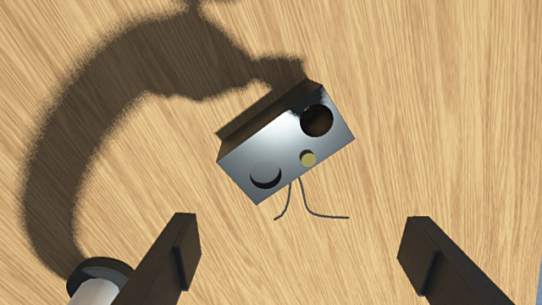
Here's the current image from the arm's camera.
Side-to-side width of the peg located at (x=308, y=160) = 1.5cm
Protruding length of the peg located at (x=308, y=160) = 0.7cm
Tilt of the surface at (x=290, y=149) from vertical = 90°
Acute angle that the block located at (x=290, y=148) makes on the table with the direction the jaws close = 36°
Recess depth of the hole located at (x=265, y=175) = 1.1cm
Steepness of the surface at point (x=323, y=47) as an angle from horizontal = 0°
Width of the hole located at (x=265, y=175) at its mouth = 3.3cm
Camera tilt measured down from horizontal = 67°
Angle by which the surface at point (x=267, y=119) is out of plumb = 1°
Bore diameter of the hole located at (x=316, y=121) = 3.3cm
